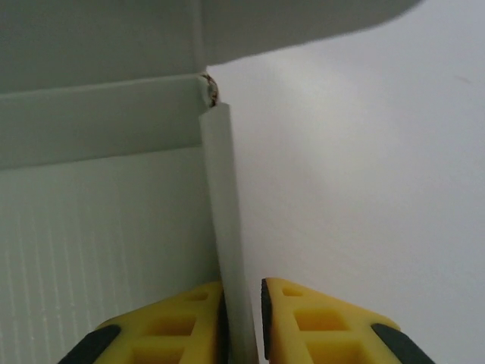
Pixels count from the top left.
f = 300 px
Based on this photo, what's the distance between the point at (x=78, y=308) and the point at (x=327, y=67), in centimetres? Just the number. 12
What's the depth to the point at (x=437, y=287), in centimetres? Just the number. 11
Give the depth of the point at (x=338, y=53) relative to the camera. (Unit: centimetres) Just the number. 11
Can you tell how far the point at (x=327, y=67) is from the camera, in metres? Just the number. 0.11
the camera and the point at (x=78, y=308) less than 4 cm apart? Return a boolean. false
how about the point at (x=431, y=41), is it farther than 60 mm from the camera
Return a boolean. true
